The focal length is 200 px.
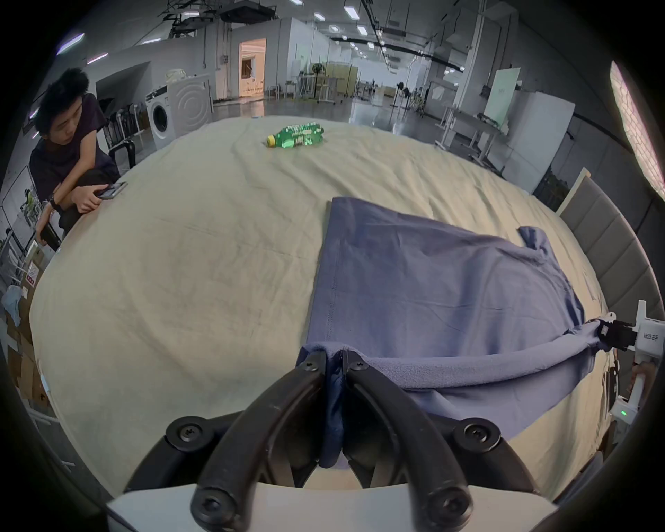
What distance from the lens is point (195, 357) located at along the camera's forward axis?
5.47 inches

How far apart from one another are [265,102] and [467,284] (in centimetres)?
584.2

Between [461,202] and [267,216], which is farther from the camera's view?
[461,202]

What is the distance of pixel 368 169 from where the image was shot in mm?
388

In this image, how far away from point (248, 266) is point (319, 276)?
0.08 m

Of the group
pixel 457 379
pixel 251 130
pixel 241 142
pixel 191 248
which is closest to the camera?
pixel 457 379

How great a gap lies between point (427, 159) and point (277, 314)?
61.4cm

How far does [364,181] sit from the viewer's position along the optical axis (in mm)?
347

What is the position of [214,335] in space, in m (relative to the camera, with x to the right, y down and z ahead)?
(-0.110, 0.064, 0.155)

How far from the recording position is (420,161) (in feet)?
1.58

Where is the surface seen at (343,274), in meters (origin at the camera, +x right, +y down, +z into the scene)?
(0.012, 0.008, 0.212)

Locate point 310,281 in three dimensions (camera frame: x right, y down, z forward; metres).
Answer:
(-0.023, 0.016, 0.204)

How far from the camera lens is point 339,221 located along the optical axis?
263 millimetres

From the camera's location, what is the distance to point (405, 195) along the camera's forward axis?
0.34m

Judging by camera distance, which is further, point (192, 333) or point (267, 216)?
point (267, 216)

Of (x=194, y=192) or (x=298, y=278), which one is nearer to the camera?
(x=298, y=278)

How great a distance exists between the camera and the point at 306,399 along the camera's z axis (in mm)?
68

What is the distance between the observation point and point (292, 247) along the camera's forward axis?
0.752 ft

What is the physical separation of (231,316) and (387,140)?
69.7cm

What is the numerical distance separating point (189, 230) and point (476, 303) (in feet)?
1.31

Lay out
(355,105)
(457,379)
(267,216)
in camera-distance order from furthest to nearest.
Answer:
(355,105)
(267,216)
(457,379)

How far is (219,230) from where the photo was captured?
234 millimetres

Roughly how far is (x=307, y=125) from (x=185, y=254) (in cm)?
47.1
